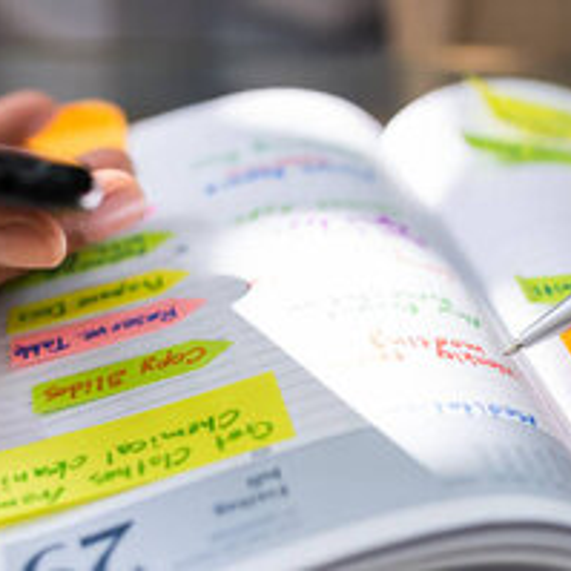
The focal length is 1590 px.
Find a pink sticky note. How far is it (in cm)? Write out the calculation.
Position in the image: (98, 331)
Edge pixels: (12, 357), (202, 302)
Size in pixels = √((202 - 12)² + (357 - 302)²) = 198 px
Physical size ≈ 4.7 cm
Distance from the camera = focal length · physical size / size in pixels = 1590 · 4.7 / 198 = 37.7 cm
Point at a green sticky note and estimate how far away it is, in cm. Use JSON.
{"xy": [569, 124], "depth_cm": 49.0}
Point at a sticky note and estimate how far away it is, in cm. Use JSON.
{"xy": [93, 460], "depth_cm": 33.7}
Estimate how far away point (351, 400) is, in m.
0.337
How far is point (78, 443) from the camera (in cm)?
34.3
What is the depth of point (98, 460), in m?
0.337
